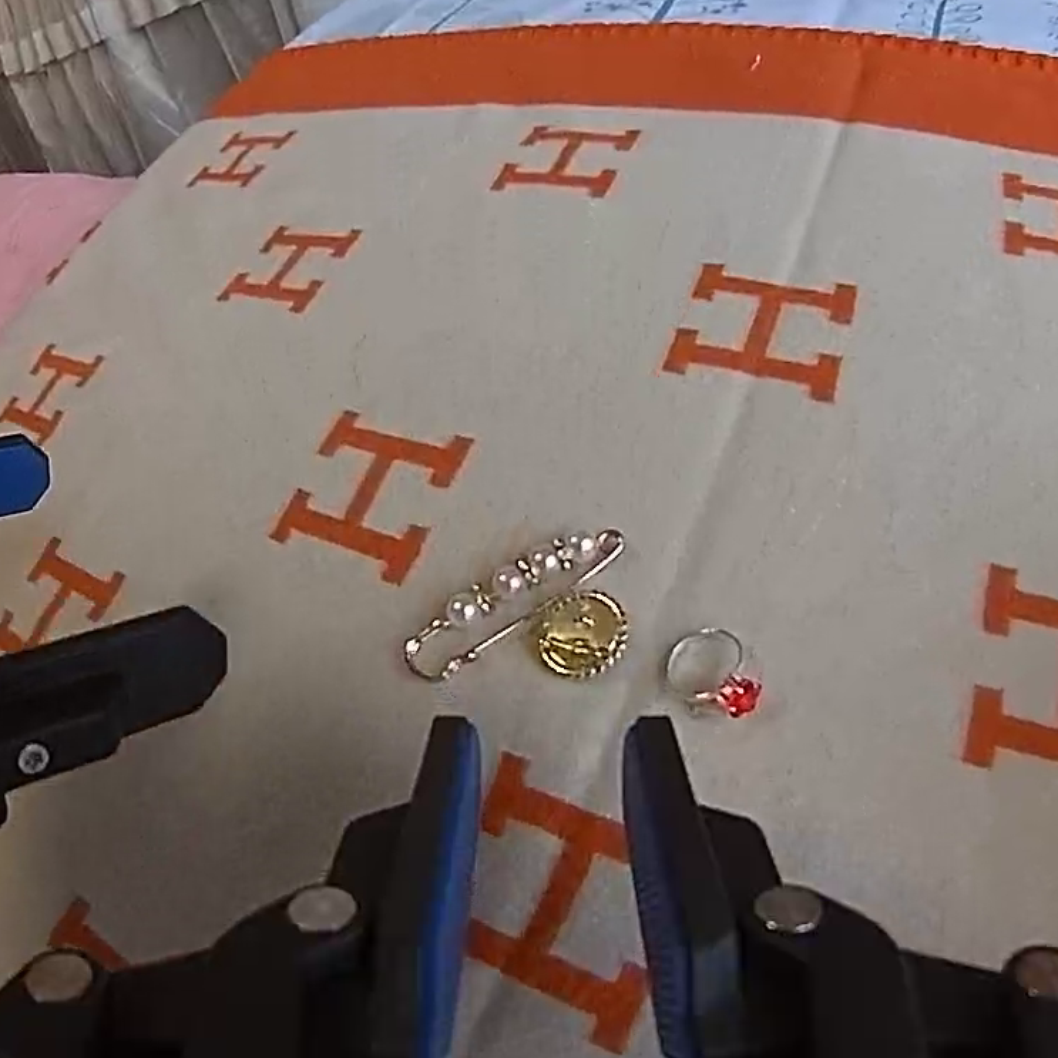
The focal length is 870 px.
> Hit the red stone sideways toward the farthest side edge of the frame. Which way is that, right or left?
A) right B) left
B
> Which way, left or right in the camera's view, would the pearl safety-pin brooch move if kicked on the side turned away from the red stone?
A) right B) left
A
